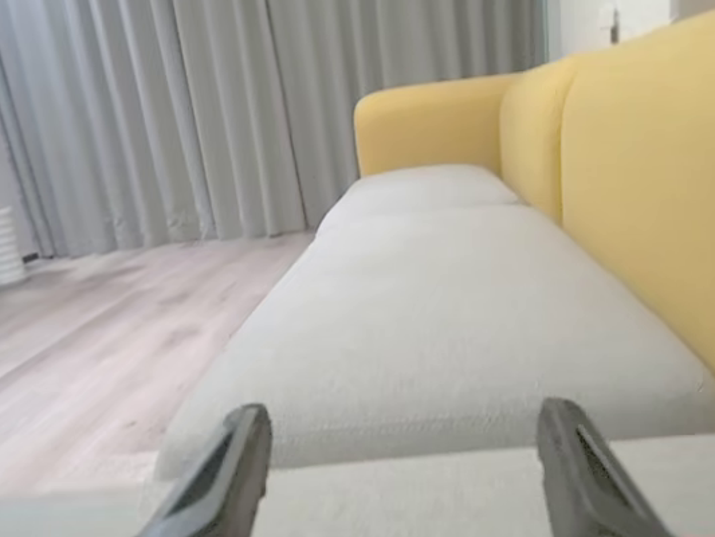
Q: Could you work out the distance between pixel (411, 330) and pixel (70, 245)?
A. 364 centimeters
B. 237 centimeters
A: A
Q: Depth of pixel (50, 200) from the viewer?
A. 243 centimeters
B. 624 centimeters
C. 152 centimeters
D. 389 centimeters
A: D
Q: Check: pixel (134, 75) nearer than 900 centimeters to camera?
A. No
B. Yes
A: B
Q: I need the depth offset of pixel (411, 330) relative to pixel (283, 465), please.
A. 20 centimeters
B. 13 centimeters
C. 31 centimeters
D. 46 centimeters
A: B
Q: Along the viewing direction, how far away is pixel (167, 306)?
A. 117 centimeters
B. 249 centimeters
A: B
